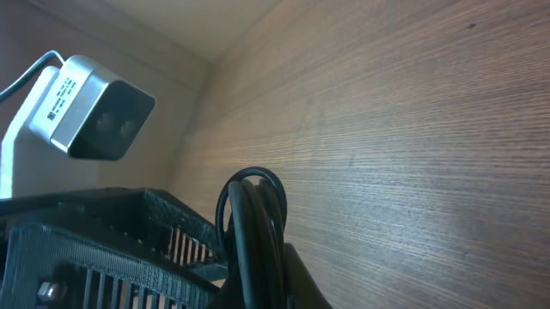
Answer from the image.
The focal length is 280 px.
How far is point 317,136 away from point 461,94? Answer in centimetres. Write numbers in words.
fifteen centimetres

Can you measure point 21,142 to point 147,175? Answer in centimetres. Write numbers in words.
seventy-five centimetres

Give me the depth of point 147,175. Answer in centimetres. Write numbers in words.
eighty-three centimetres

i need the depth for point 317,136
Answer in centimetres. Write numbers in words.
thirty-three centimetres

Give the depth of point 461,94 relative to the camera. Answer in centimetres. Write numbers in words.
twenty-one centimetres

